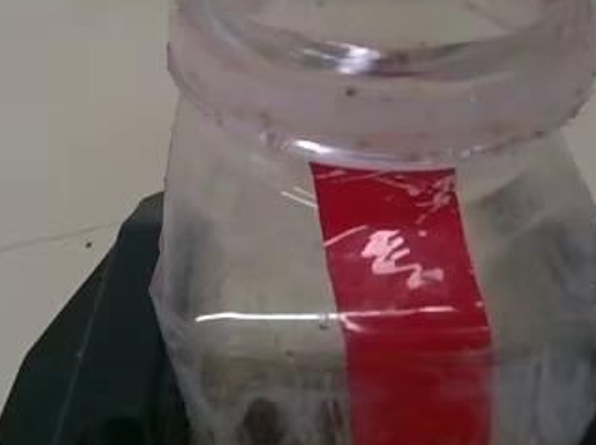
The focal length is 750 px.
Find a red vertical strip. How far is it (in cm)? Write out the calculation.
Location: (399, 267)
Edges: (348, 377), (490, 360)
Size in pixels = sqrt((490 - 348)^2 + (377 - 360)^2) = 143 px
Physical size ≈ 1.1 cm
Distance from the camera = focal length * physical size / size in pixels = 750 * 1.1 / 143 = 5.8 cm
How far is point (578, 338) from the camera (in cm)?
6.2
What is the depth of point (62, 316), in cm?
7.0
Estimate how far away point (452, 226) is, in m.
0.064
